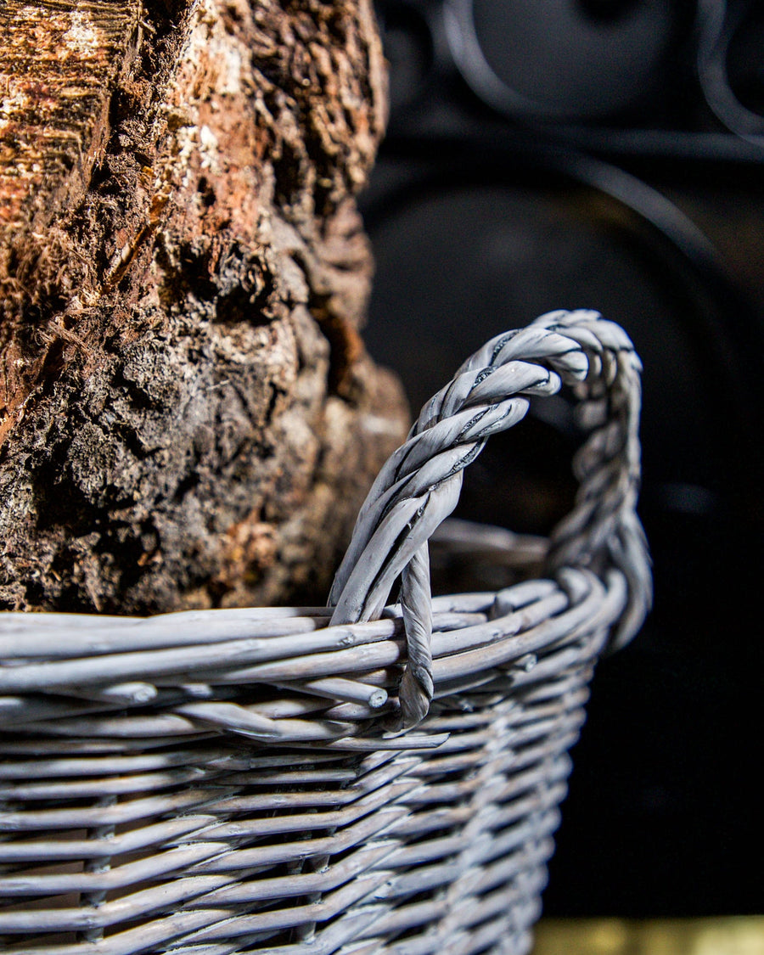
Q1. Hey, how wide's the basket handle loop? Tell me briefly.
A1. 0.125 m, roughly.

